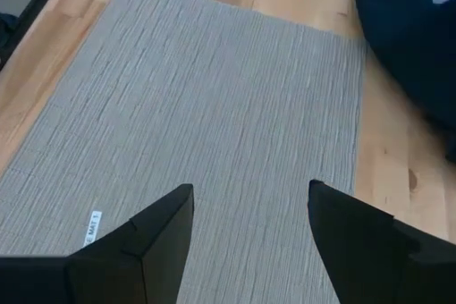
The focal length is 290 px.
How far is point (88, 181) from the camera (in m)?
0.30
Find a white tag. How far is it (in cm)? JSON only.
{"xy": [96, 215], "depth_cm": 28.5}
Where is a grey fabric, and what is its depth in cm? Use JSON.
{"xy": [206, 97], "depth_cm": 35.2}
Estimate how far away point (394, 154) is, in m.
0.35
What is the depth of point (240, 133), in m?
0.34
